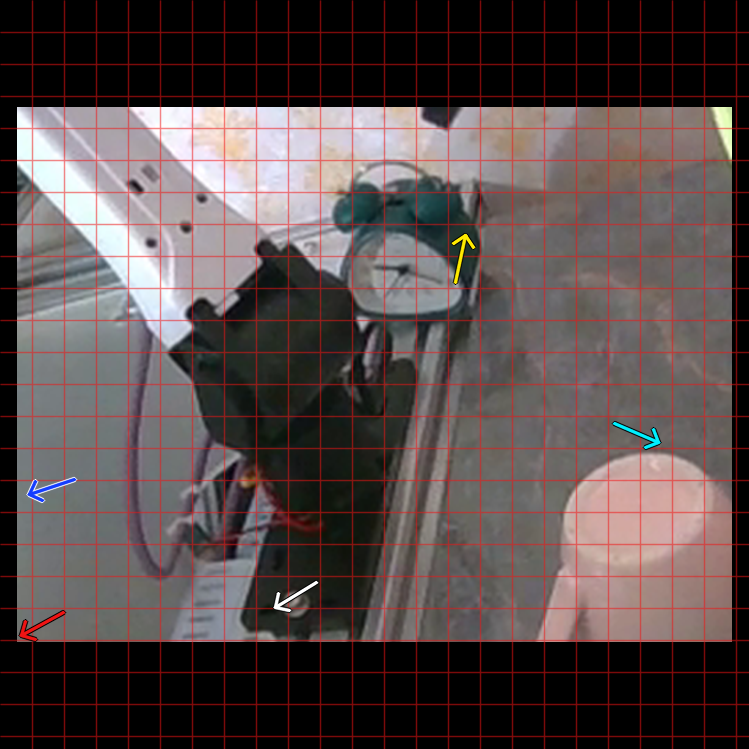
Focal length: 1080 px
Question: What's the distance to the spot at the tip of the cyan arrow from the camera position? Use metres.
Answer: around 0.550 m

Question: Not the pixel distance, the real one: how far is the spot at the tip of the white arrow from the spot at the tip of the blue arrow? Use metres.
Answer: around 0.279 m

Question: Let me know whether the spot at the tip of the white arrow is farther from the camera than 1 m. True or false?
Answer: false

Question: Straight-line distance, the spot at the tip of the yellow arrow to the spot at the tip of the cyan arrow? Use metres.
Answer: around 0.207 m

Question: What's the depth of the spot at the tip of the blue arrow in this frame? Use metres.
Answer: around 0.756 m

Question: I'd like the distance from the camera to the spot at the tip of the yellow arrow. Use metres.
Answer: around 0.692 m

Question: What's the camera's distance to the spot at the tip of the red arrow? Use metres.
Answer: around 0.640 m

